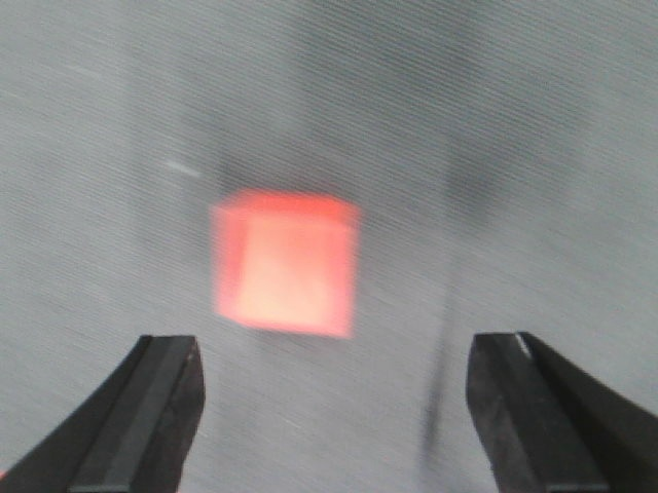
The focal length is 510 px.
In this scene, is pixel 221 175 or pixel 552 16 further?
pixel 221 175

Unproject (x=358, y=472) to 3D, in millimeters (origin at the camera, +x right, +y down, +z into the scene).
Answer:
(11, 93, 195)

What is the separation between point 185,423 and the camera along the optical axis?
11.5 centimetres

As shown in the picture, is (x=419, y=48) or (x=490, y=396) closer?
(x=490, y=396)

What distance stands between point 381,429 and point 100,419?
0.421 ft

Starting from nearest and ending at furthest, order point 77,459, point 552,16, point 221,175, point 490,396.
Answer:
1. point 77,459
2. point 490,396
3. point 552,16
4. point 221,175

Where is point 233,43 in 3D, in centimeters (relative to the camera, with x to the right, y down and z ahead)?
(-2.9, -5.8, 15.9)

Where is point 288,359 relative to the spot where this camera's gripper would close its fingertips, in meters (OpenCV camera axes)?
(-0.015, 0.018, 0.066)

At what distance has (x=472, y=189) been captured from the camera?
164 mm

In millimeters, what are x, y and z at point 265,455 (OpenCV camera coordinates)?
(-24, 87, 197)

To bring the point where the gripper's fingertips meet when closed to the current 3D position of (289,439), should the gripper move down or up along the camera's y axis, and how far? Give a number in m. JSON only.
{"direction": "down", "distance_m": 0.050}

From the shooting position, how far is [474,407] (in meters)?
0.122

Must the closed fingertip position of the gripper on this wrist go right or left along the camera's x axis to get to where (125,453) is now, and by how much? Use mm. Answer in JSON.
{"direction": "left", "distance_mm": 32}

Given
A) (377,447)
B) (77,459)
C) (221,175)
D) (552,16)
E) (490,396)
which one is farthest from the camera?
(377,447)

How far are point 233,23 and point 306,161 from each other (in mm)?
48

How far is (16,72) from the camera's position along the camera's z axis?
166 mm

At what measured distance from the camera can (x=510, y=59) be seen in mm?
153

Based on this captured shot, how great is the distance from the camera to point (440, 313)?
17.6cm

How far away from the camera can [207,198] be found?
0.173 metres

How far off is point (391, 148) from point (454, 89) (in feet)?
0.085

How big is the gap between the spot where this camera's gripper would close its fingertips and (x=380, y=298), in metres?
0.060

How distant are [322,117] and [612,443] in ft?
0.391

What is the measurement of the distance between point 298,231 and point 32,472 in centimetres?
8.5

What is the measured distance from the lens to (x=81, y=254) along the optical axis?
0.599ft

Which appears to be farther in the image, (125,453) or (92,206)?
(92,206)

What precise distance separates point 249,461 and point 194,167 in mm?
115

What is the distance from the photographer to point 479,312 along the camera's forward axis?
17.5cm
